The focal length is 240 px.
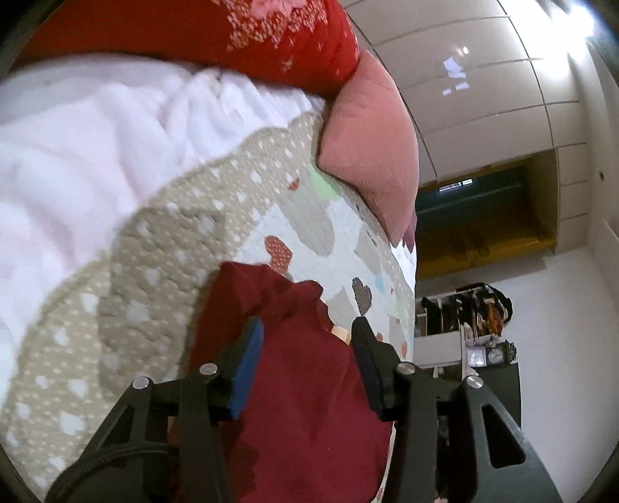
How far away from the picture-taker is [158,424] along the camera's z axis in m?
0.052

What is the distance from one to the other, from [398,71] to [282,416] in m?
2.041

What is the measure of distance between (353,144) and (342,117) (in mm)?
67

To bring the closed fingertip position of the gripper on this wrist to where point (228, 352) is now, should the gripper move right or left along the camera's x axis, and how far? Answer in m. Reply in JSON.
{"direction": "left", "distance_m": 0.032}

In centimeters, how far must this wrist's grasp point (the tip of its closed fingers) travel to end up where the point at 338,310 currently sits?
21.3

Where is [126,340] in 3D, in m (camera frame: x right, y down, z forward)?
(-0.115, 0.051, 0.112)

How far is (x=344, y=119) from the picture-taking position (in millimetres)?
381

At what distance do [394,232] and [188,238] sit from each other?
1.789 feet

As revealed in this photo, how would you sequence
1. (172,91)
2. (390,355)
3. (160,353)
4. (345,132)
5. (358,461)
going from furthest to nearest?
(345,132)
(358,461)
(172,91)
(160,353)
(390,355)

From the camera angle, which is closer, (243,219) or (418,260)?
(243,219)

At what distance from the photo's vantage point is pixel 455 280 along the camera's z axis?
225.8 centimetres

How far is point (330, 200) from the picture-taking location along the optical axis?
38.4 centimetres

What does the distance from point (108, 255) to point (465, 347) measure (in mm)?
1944

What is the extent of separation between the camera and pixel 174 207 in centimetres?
16.1

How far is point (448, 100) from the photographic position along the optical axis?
4.208 feet

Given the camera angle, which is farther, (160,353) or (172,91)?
(172,91)

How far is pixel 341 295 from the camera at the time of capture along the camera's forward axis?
35.0 cm

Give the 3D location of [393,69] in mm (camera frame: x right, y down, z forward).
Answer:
(644, -1447, 1279)

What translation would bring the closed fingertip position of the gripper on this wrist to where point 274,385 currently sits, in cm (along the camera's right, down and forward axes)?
(-2.8, 7.3, 5.3)

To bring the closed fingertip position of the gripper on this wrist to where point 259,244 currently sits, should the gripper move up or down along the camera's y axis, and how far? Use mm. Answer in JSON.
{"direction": "up", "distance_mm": 51}

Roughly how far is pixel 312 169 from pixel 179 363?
0.326 meters

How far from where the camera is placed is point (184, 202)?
17.0 cm

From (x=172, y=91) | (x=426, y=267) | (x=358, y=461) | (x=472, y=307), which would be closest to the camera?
(x=172, y=91)

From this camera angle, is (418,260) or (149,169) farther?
(418,260)

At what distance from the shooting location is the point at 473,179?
7.657 feet

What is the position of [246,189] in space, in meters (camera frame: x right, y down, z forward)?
(-0.065, -0.075, 0.237)

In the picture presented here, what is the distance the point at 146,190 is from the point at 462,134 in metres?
2.104
